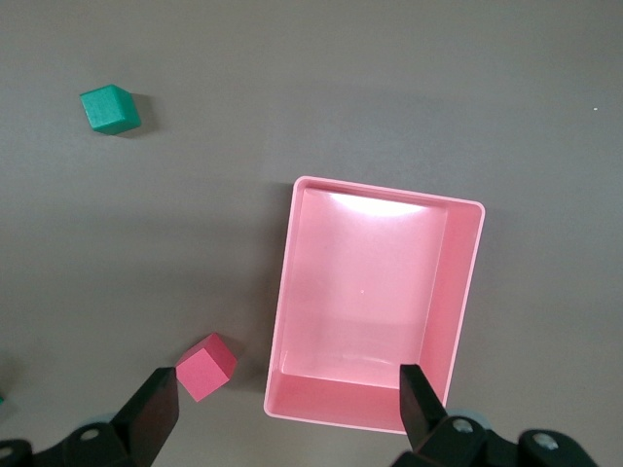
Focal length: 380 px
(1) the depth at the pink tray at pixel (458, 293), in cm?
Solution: 50.1 cm
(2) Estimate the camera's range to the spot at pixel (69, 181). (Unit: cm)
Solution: 55.8 cm
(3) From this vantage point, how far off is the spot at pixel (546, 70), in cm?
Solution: 53.9 cm
